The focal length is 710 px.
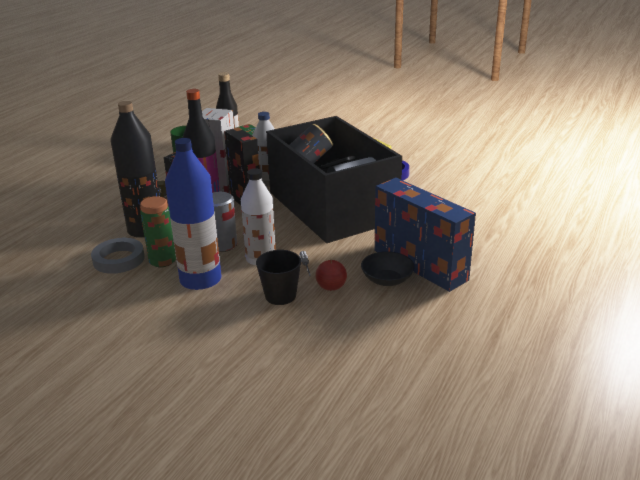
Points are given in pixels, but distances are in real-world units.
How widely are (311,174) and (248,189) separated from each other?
18.0 cm

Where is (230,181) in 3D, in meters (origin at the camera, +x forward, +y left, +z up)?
(1.797, 0.225, 0.147)

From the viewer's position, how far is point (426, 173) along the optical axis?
6.322ft

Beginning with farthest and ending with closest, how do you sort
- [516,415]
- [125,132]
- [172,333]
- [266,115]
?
1. [266,115]
2. [125,132]
3. [172,333]
4. [516,415]

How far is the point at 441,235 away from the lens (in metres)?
1.41

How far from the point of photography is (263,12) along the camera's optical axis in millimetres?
3581

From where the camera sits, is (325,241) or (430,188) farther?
(430,188)

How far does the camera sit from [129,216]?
64.61 inches

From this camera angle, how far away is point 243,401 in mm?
1187

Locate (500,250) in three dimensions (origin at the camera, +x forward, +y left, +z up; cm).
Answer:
(157.9, -39.9, -2.3)

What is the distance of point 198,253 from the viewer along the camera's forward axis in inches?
56.29

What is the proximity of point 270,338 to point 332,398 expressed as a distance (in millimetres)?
198

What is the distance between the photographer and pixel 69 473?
1.06m

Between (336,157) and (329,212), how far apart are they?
0.34m

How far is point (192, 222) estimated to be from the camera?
54.83 inches

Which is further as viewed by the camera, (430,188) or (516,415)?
(430,188)

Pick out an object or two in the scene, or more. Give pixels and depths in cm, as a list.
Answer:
- bottle (133, 166): 157.2 cm

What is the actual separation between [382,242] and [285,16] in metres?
2.25
